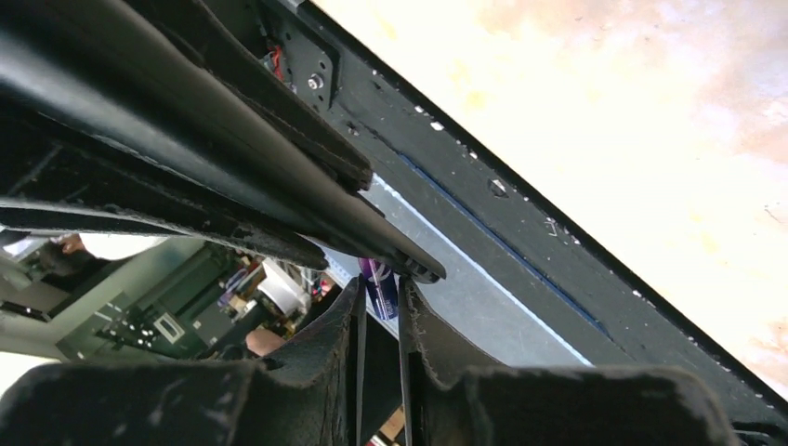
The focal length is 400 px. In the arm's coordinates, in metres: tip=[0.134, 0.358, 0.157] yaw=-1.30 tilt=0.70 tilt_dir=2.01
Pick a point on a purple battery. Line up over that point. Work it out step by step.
Purple battery: at (378, 274)
Going straight down, the gripper lands at: (563, 90)
Offset right in the image ≈ 0.002 m
Offset up in the image ≈ 0.013 m, ignoring height (the point only appears below the landing spot because of the viewpoint)
Image right, in the arm's axes = (cos(yaw), sin(yaw)) = (cos(-1.30), sin(-1.30)) = (0.267, -0.964)
Image up, in the arm's axes = (-sin(yaw), cos(yaw)) = (0.964, 0.267)
Move = offset right * image right + offset up * image up = 0.002 * (0.267, -0.964) + 0.013 * (0.964, 0.267) = (0.013, 0.002) m
Goal = tip + move = (0.134, 0.358) + (0.013, 0.002) = (0.147, 0.360) m
Length of the move = sqrt(0.013^2 + 0.002^2) = 0.013 m
Lined up before the move (within 0.02 m)? 0.013 < 0.02, so yes
